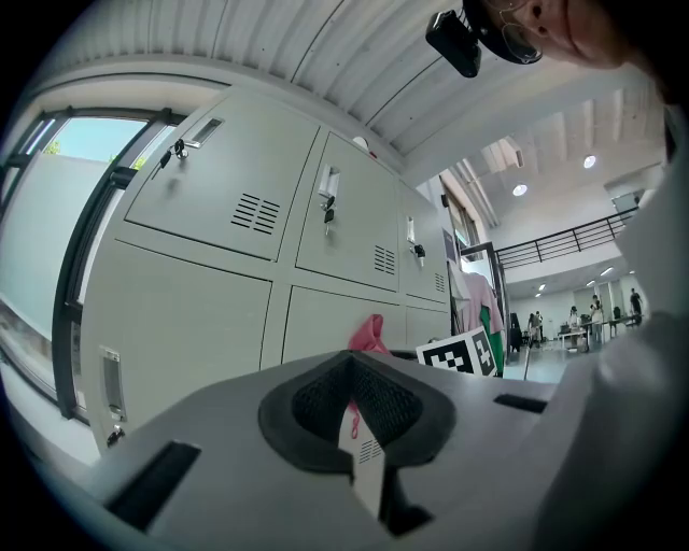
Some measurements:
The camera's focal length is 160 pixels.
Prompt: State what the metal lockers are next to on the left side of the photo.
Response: The lockers are next to a dark-framed window.

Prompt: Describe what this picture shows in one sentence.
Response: A fisheye view from a gripper shows a row of pale lockers with keys in their doors, part of a person's face at the top, and a bright room with people in the background.

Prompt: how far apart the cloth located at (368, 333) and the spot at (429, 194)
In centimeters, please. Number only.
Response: 212.2

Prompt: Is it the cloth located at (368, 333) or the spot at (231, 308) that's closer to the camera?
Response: spot at (231, 308)

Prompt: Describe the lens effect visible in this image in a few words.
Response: Wide fisheye distortion with dark corners.

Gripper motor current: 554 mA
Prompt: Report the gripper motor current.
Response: The gripper motor current is 554 mA.

